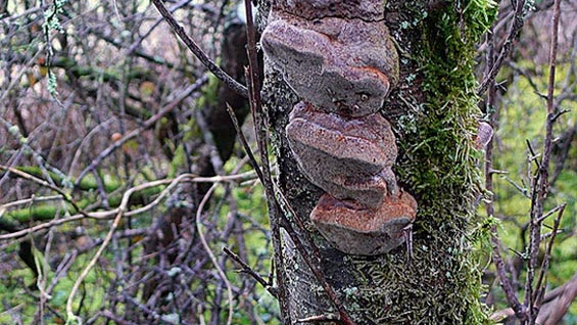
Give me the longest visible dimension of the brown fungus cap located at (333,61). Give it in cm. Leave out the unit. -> 7.4
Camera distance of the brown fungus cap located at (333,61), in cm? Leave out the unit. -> 58.2
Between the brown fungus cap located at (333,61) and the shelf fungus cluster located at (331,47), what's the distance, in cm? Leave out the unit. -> 0.9
